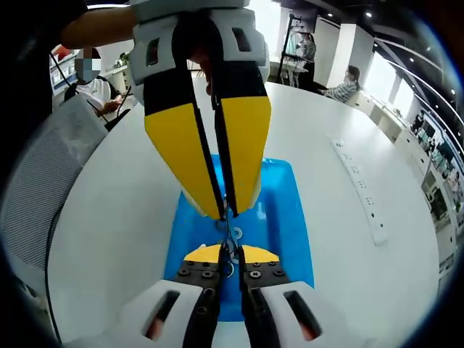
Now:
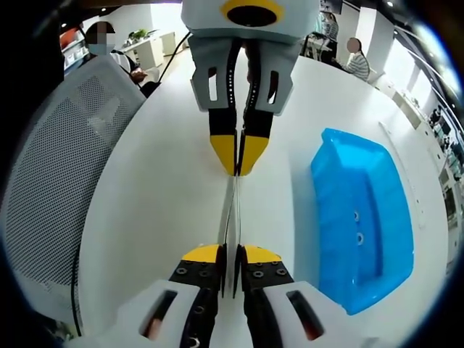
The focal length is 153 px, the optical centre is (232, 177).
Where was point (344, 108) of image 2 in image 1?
[276, 128]
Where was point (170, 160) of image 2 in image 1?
[108, 183]
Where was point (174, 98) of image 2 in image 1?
[124, 134]
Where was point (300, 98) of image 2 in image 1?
hidden
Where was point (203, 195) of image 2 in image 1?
[119, 207]
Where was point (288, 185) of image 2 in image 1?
[173, 203]
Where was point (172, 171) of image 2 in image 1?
[107, 190]
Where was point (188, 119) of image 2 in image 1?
[126, 153]
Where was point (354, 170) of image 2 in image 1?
hidden
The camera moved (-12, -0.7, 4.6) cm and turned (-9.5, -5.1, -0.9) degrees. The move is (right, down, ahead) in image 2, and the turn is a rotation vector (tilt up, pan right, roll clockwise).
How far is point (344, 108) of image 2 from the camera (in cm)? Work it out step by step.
In image 1: (276, 128)
Lens distortion: too large to triangulate
Estimated depth ≈ 25.2 cm
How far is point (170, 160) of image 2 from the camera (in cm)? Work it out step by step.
In image 1: (108, 183)
Lens distortion: too large to triangulate
Estimated depth ≈ 16.8 cm
